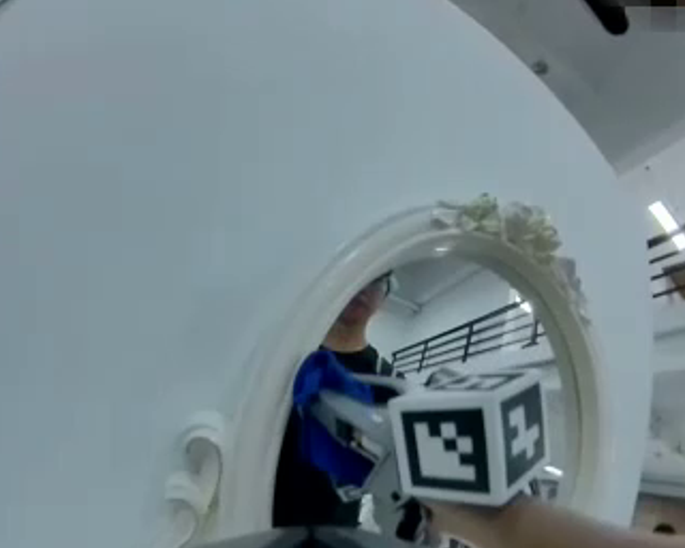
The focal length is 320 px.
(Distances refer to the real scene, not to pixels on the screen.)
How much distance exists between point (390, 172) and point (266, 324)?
0.265 metres

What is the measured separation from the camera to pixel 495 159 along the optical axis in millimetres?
558

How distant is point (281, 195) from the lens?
0.374 m

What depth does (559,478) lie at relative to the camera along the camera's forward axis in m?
0.397

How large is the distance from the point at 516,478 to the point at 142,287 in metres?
0.346

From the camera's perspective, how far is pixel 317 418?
0.267 metres

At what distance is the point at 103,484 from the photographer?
20.7cm

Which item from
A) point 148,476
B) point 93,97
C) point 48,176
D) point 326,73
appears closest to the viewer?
point 148,476

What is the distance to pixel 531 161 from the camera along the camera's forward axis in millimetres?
611

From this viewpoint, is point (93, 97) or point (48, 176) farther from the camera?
point (93, 97)

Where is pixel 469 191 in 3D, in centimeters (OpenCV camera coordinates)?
(18.7, -12.6, 48.6)

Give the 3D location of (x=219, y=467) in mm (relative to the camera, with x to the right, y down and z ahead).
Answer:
(-108, 167, 234)

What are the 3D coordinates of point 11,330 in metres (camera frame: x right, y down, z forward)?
(-0.331, 0.033, 0.228)

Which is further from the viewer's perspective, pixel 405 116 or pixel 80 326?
pixel 405 116

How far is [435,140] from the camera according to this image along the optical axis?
51.4 cm

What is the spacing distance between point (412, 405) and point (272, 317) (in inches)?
6.97

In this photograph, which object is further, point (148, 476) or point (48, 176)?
point (48, 176)

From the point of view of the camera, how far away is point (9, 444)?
187 mm

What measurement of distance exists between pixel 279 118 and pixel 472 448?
43.6 centimetres

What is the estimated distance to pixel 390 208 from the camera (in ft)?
1.349

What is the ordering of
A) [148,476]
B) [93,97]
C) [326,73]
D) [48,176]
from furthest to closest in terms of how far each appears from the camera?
[326,73] → [93,97] → [48,176] → [148,476]

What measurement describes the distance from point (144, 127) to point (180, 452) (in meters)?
0.392

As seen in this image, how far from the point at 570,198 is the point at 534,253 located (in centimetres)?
29.0
